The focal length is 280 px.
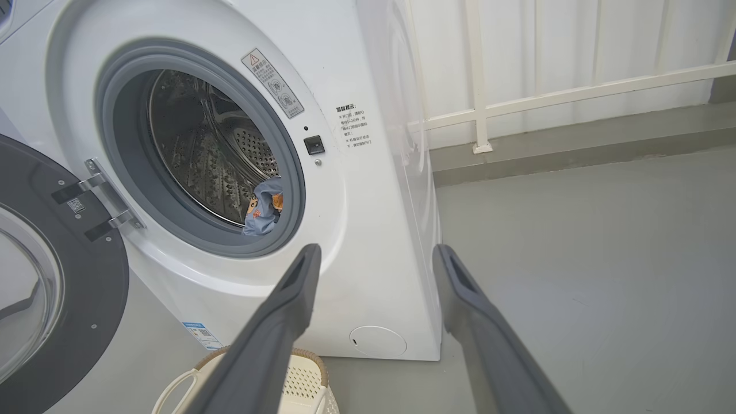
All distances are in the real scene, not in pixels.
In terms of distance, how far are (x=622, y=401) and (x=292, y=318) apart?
0.591m

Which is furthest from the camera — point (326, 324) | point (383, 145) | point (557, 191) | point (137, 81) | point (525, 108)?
point (525, 108)

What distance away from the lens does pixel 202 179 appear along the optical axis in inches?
27.41

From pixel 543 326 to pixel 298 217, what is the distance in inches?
20.37

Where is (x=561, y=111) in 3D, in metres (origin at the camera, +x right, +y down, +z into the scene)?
(0.753, -0.363, 1.072)

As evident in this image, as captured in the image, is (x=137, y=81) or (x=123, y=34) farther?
(x=137, y=81)

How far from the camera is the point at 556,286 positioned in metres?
0.613

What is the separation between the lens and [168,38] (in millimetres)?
324

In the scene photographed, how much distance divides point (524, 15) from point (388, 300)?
101.8 cm

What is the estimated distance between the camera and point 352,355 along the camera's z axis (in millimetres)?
572

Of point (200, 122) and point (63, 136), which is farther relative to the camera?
point (200, 122)

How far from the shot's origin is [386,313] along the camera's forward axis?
47.7 centimetres

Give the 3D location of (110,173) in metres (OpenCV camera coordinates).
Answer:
(-0.441, -0.053, 0.469)

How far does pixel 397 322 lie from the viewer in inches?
19.05

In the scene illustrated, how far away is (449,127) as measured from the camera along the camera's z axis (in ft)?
3.745

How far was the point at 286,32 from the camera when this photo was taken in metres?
0.281

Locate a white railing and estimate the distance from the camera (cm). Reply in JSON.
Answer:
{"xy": [478, 75], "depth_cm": 97.6}

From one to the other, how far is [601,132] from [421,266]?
997mm
